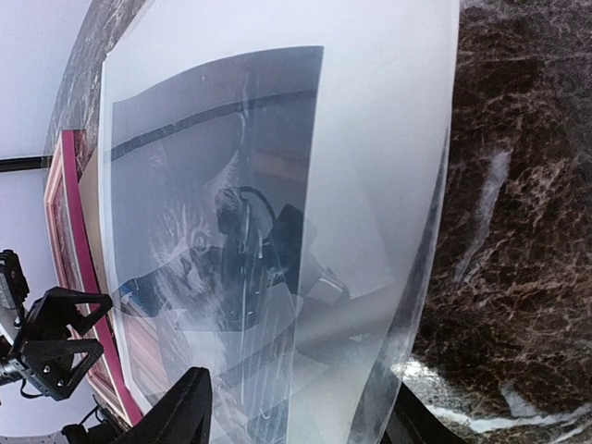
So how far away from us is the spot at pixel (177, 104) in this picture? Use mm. Approximately 172 millimetres.
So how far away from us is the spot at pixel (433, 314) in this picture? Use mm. Approximately 94 millimetres.
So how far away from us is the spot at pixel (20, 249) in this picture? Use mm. Approximately 683 millimetres.
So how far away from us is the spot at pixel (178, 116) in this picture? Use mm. Approximately 171 millimetres.
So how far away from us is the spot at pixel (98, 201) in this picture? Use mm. Approximately 297 millimetres.
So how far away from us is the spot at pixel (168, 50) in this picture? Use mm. Approximately 175 millimetres.
